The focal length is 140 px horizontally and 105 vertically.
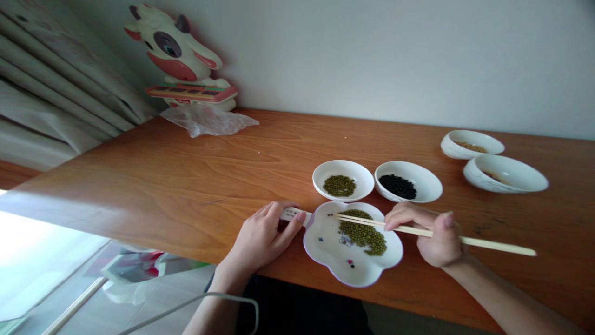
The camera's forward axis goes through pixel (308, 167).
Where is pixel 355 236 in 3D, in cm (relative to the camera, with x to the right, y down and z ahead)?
(8.1, 15.7, 24.9)

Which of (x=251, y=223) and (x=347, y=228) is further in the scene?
(x=347, y=228)

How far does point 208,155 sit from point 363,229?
44.0 centimetres

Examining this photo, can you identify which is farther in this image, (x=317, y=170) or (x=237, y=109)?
(x=237, y=109)

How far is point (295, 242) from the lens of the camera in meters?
0.246

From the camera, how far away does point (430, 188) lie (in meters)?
0.278

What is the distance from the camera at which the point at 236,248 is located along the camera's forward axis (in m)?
0.209

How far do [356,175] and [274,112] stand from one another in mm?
471

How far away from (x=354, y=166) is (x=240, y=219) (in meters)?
0.265

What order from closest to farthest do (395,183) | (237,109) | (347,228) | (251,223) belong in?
(251,223), (347,228), (395,183), (237,109)

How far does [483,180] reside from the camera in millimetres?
291

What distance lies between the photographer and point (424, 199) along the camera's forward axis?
269 mm

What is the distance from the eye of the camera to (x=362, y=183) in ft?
0.980

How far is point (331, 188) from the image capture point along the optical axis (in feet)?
1.024

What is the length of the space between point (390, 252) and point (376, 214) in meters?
0.074

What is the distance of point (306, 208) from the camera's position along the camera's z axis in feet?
0.966

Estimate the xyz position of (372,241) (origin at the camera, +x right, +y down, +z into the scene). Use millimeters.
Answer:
(107, 164, 243)

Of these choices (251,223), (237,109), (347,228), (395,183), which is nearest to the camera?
(251,223)

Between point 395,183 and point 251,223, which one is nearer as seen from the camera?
point 251,223

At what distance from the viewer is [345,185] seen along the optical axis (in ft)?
1.042

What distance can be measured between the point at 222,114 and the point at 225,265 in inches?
19.71

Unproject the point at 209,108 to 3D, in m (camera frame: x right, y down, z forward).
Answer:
(-0.319, -0.252, 0.462)

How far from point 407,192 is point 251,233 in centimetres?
31.1
